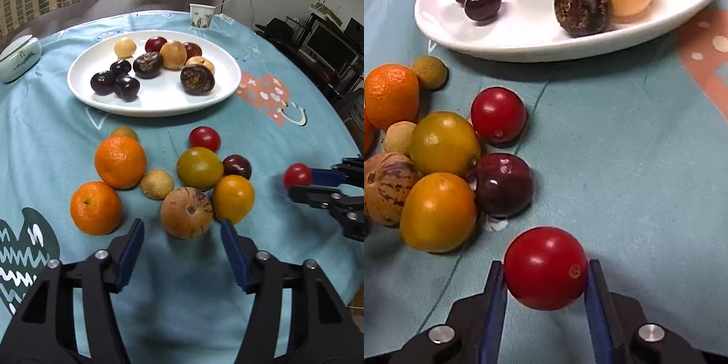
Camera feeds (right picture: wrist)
Input: I'd like to know the width of the red cherry tomato at x=546, y=267. Roughly is fine. Tell me briefly.
Output: Close to 3 centimeters.
Input: How far is the red cherry tomato at x=546, y=267 from me, looking through this camera? Roughly is fine. Tell me briefly.
Output: Close to 10 centimeters.
